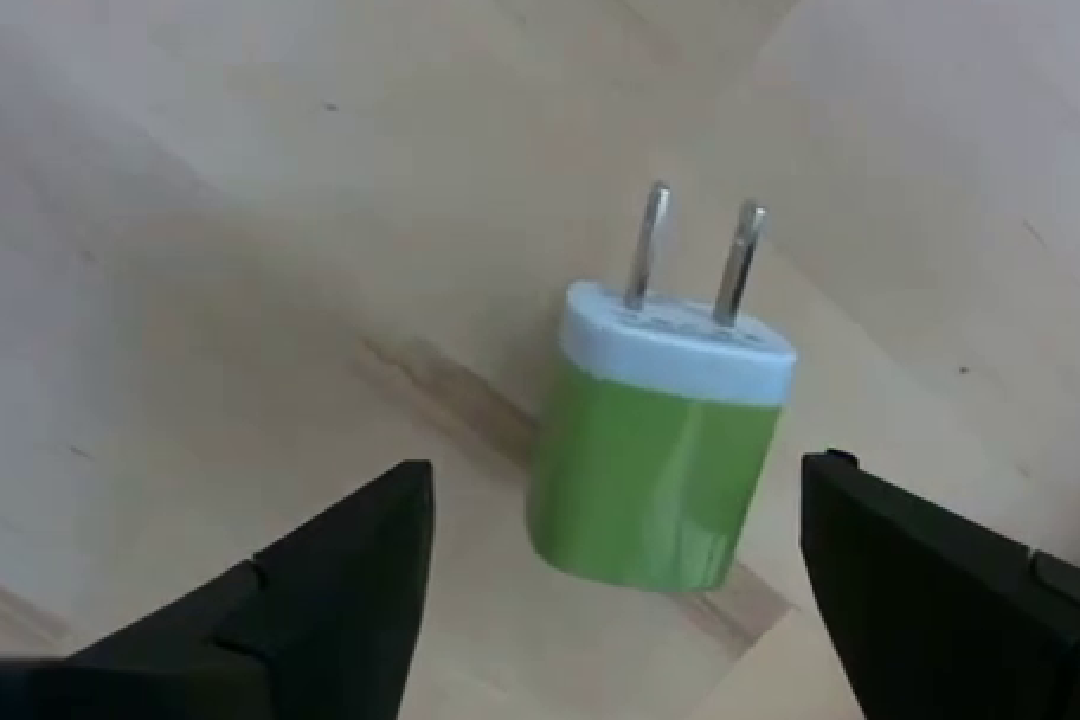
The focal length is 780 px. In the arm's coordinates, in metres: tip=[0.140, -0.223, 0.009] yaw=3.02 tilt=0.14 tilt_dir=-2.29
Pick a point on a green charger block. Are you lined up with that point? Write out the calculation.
Green charger block: at (664, 451)
Spot straight below the gripper: (635, 501)
Gap right in the image ~ 0.004 m
Gap up in the image ~ 0.008 m
Image right, in the arm's axes = (cos(yaw), sin(yaw)) = (cos(3.02), sin(3.02)) = (-0.993, 0.121)
Image up, in the arm's axes = (-sin(yaw), cos(yaw)) = (-0.121, -0.993)
Move = gap right * image right + gap up * image up = 0.004 * (-0.993, 0.121) + 0.008 * (-0.121, -0.993) = (-0.005, -0.007) m
New position = tip + move = (0.140, -0.223) + (-0.005, -0.007) = (0.135, -0.230) m
Distance to move = sqrt((-0.005)**2 + (-0.007)**2) = 0.009 m
Lined up (within 0.02 m)? 0.009 < 0.02, so yes
